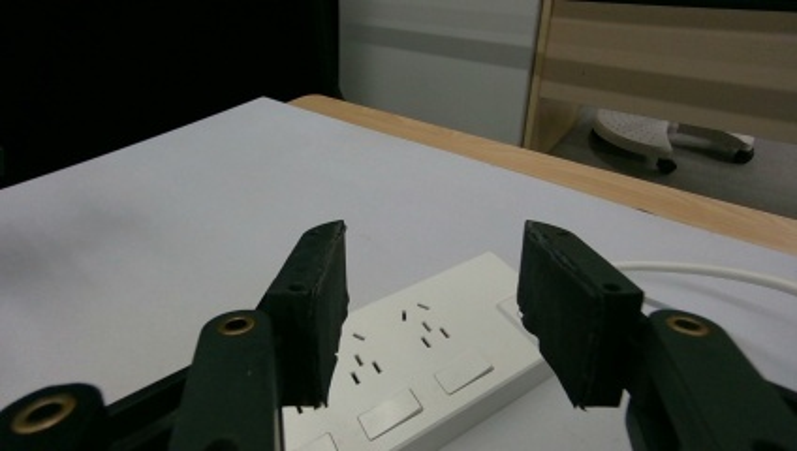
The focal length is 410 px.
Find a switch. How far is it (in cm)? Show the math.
Position in the image: (397, 408)
Opposite edges: (363, 429), (415, 398)
Span in pixels = sqrt((415 - 363)**2 + (429 - 398)**2) = 61 px
True span ~ 2.8 cm
Distance = focal length * true span / span in pixels = 410 * 2.8 / 61 = 18.8 cm
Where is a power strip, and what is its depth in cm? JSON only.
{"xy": [440, 361], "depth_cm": 21.8}
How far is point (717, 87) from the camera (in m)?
1.126
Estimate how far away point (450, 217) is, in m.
0.364
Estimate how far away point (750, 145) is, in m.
1.536
